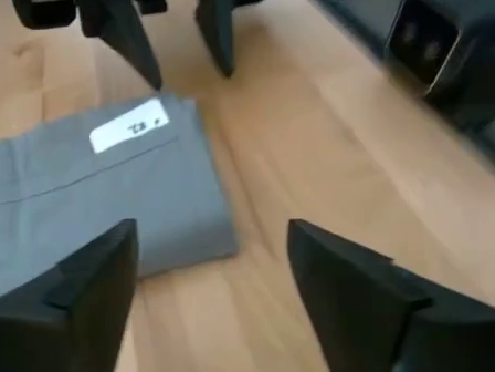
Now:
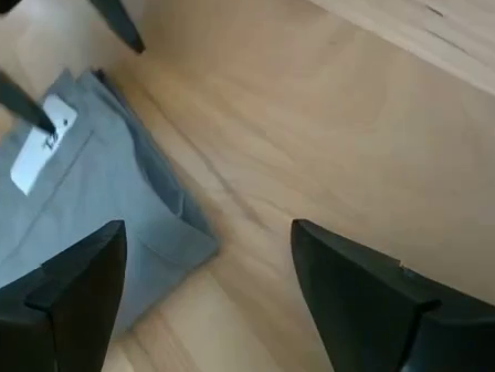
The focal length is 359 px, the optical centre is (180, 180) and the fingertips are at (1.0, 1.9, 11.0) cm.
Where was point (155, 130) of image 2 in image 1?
[217, 154]
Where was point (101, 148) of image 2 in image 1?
[177, 150]
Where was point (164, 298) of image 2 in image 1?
[180, 268]
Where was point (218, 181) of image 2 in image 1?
[250, 213]
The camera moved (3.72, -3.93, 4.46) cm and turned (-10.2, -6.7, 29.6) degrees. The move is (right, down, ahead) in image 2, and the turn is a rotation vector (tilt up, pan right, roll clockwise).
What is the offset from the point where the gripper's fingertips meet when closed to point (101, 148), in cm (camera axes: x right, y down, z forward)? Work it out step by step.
Match in image 1: (177, 150)
Lens distortion: small
Without the rotation = (177, 150) rotated by (10.2, 6.7, -29.6) degrees = (186, 81)
Disparity in x = 186 - 101 = 85 px
Pixels from centre = 186 - 180 = 6 px
Depth = (focal length * move right - pixels from centre * move ahead) / disparity = (359 * 3.72 - 6 * 4.46) / 85 = (1335.48 - 26.76) / 85 = 1308.72 / 85 = 15.4 cm
Right of the camera = (x - centre x) * depth / focal length = (101 - 180) * 15.4 / 359 = -3.4 cm
Down from the camera = (y - centre y) * depth / focal length = (148 - 180) * 15.4 / 359 = -1.4 cm
Offset = (right, down, depth) - fingertips = (-3.4, -1.4, 15.4) - (1.0, 1.9, 11.0) = (-4.4, -3.3, 4.4) cm
Is that point where the fingertips would close? no
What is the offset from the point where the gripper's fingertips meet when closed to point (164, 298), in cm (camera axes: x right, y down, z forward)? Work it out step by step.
Match in image 1: (180, 268)
Lens distortion: small
Without the rotation = (180, 268) rotated by (10.2, 6.7, -29.6) degrees = (247, 184)
Disparity in y = 184 - 298 = -114 px
Pixels from centre = 184 - 180 = 4 px
Depth = (focal length * move down - pixels from centre * move ahead) / disparity = (359 * (-3.93) - 4 * 4.46) / (-114) = (-1410.87 - 17.84) / (-114) = -1428.71 / (-114) = 12.5 cm
Right of the camera = (x - centre x) * depth / focal length = (164 - 180) * 12.5 / 359 = -0.6 cm
Down from the camera = (y - centre y) * depth / focal length = (298 - 180) * 12.5 / 359 = 4.1 cm
Offset = (right, down, depth) - fingertips = (-0.6, 4.1, 12.5) - (1.0, 1.9, 11.0) = (-1.6, 2.2, 1.5) cm
Is that point where the fingertips would close? no
